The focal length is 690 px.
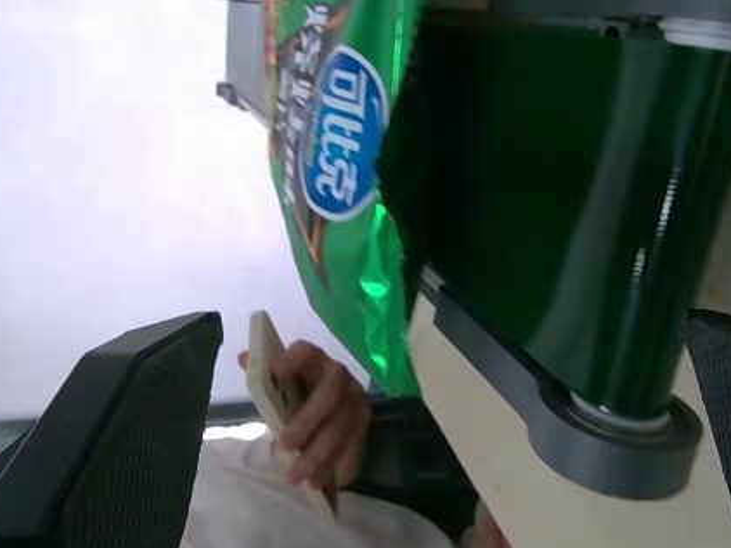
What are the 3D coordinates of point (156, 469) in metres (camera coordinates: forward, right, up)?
(0.077, -0.023, -0.022)

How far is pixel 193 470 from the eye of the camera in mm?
88

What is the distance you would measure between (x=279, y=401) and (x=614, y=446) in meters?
0.402

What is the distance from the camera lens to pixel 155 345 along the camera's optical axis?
82 mm

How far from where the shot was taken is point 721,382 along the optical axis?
9.0 centimetres

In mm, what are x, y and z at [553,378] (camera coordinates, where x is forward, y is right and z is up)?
(148, 41, -23)

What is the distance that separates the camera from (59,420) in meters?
0.068

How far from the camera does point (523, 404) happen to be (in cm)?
15.0

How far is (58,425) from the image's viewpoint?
0.067 m

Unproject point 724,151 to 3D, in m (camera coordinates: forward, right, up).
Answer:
(0.119, 0.065, 0.022)

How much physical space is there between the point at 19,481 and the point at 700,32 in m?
0.118

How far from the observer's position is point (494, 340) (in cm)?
16.3

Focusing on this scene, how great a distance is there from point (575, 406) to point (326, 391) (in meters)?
0.431

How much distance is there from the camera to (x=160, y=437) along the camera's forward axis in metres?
0.078

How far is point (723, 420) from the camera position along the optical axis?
8.9 centimetres
